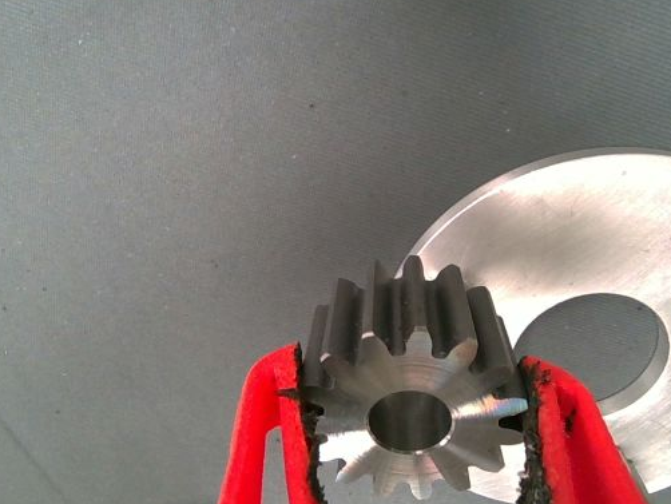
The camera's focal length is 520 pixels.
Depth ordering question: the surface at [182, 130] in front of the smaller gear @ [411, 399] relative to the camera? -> No
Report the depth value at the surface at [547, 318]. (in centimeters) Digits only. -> 17.4
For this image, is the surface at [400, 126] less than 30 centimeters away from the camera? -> Yes
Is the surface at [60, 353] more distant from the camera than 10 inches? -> No
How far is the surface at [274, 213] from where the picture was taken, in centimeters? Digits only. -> 16.5
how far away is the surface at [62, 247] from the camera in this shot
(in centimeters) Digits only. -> 17.6
